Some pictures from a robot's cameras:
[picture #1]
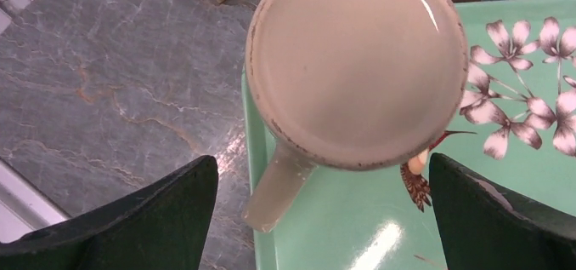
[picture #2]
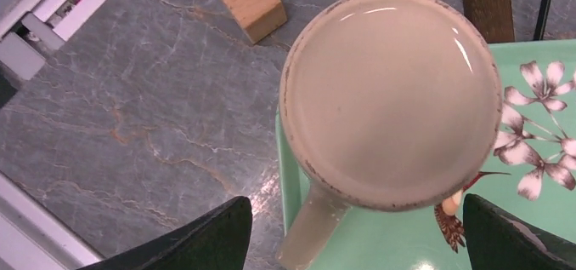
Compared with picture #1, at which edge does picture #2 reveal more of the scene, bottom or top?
top
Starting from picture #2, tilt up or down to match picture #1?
down
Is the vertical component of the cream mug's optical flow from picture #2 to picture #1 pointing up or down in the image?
up
